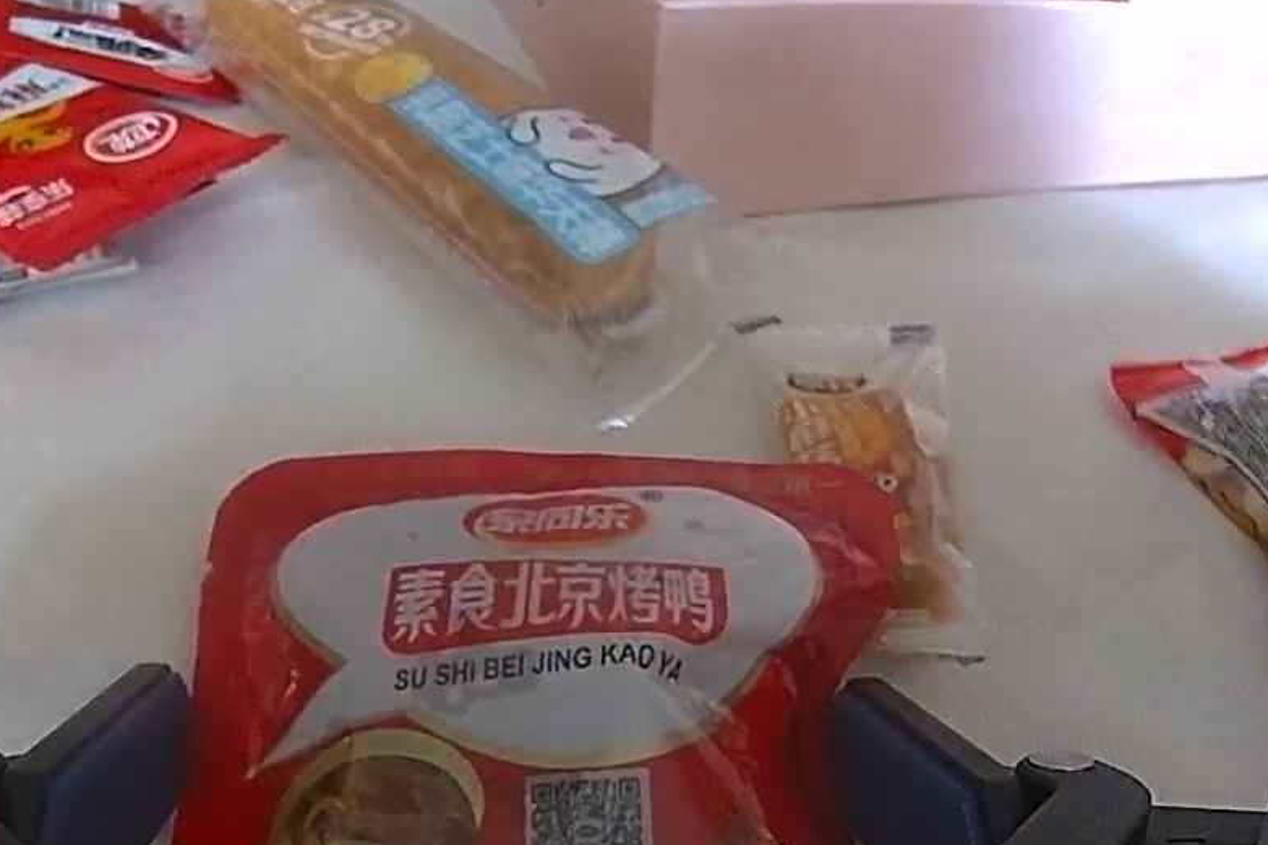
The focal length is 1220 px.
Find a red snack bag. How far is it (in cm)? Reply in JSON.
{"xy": [511, 714], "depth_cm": 12.9}
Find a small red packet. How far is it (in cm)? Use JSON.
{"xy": [114, 41], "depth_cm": 29.7}
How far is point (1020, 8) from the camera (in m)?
0.24
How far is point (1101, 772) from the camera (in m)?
0.09
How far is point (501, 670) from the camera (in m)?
0.13
